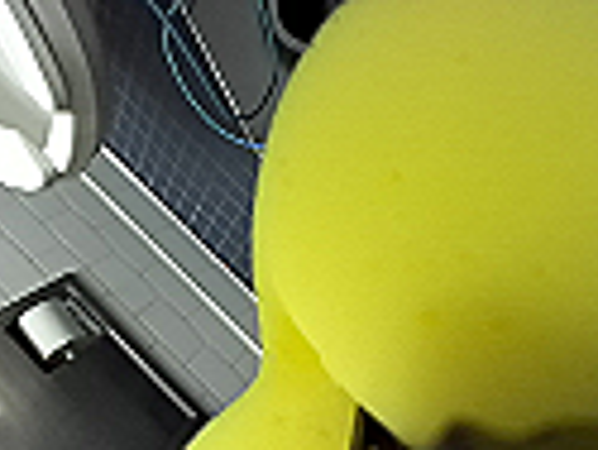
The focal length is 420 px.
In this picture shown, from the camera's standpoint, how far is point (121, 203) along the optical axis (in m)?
1.08

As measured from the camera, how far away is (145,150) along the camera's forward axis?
3.409 feet

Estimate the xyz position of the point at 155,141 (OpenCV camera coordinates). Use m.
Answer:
(-0.332, -0.195, 0.999)

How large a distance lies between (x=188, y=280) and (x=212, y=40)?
0.67 meters

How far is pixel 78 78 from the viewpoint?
507 mm

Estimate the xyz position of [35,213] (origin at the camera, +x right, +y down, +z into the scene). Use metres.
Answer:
(-0.602, -0.027, 1.001)

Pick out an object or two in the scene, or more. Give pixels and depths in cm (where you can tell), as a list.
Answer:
- blue cable (208, 83)
- toilet paper roll (50, 327): 84.4 cm
- bright yellow-green sponge (499, 203)

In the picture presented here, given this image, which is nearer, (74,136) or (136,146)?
(74,136)

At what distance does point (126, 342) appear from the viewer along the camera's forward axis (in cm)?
90.2

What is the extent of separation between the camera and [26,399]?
0.80 metres

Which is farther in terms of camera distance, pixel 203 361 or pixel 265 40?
pixel 203 361

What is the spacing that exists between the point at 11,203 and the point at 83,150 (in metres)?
0.57

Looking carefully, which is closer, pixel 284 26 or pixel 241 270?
pixel 284 26

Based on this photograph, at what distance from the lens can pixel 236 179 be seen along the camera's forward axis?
2.998 ft

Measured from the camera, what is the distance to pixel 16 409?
2.588 feet

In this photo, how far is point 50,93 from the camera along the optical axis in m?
0.49

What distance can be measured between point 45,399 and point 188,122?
1.985 feet

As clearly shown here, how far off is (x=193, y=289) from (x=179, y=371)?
0.631ft
